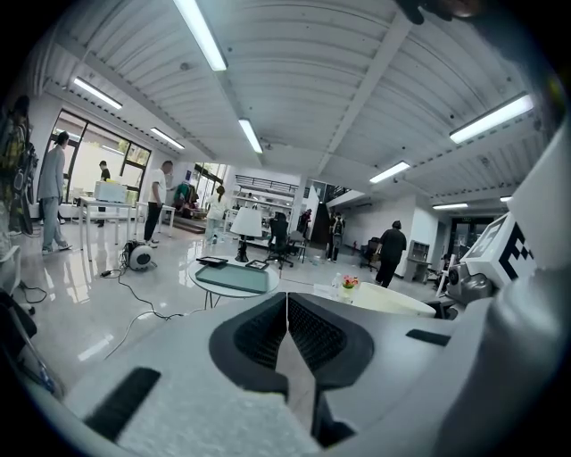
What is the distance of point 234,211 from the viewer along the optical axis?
12.814ft

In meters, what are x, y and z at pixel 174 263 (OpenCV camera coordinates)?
(-1.744, 0.569, 1.739)

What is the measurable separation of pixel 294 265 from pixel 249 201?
236.0 cm

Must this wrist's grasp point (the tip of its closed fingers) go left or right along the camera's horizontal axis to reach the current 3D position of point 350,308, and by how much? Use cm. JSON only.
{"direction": "right", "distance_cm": 3.3}

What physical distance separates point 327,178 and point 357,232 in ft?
9.183

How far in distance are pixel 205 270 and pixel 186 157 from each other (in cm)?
553.0

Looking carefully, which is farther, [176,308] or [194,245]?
[194,245]

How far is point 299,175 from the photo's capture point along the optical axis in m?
4.276

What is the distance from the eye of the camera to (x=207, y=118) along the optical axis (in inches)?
87.49

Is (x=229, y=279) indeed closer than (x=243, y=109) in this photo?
Yes

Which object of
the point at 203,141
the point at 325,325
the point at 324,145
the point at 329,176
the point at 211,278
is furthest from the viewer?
the point at 329,176

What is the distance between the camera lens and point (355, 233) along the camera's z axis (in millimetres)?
5527

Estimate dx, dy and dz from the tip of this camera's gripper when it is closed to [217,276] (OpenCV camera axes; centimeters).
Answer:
(-32.9, 17.6, 46.8)

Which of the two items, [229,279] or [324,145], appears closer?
[229,279]

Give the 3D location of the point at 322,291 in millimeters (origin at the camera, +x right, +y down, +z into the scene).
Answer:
(344, 589, 1154)

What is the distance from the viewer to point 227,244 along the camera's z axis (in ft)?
11.560

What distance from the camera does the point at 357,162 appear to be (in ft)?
10.001

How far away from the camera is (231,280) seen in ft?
1.894

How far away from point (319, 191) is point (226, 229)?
3.560 m

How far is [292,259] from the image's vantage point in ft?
11.649

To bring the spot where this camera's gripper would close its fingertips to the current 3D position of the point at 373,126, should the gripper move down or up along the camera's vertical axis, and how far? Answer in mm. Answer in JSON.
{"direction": "up", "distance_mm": 1790}

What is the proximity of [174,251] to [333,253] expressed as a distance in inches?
166.97

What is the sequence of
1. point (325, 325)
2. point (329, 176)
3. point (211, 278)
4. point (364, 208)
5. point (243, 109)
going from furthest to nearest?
point (364, 208) → point (329, 176) → point (243, 109) → point (211, 278) → point (325, 325)

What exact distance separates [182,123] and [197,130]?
0.442 meters

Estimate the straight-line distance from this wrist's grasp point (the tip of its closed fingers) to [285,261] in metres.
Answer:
3.015

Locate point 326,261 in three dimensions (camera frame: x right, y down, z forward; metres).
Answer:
(1.298, 1.067, 4.029)

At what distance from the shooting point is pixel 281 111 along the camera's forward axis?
1940 mm
